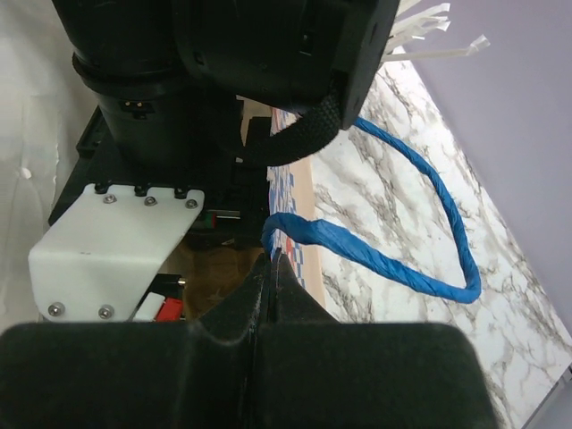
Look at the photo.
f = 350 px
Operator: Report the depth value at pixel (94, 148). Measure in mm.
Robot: Pixel (94, 148) is at a depth of 207 mm.
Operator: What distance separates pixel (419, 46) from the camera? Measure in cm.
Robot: Pixel (419, 46) has a depth from the camera of 66.3 cm.
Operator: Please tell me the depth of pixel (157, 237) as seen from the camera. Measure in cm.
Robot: The depth of pixel (157, 237) is 15.3 cm.
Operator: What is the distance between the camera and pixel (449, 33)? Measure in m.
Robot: From where the picture was taken, pixel (449, 33) is about 0.608 m away.
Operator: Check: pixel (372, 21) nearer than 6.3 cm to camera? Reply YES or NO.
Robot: NO
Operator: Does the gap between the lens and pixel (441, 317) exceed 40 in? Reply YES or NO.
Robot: NO
